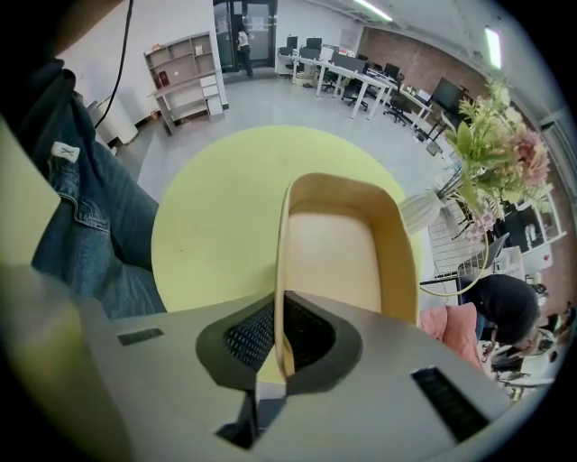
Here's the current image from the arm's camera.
(1) what is distance of the point at (x=194, y=210) to the camera
No need to be exact. Answer in a sentence.
Solution: The distance between the lens and the point at (x=194, y=210) is 24 cm.
(2) What distance separates the point at (x=223, y=212) from the camera? No need to be exact. Answer in a sentence.
Solution: The z-distance from the camera to the point at (x=223, y=212) is 25 cm.
(3) Estimate the distance that separates the point at (x=223, y=212) and the point at (x=352, y=170). No need to be exact. Answer in a sentence.
Solution: In the real scene, the point at (x=223, y=212) and the point at (x=352, y=170) are separated by 33 cm, point to point.
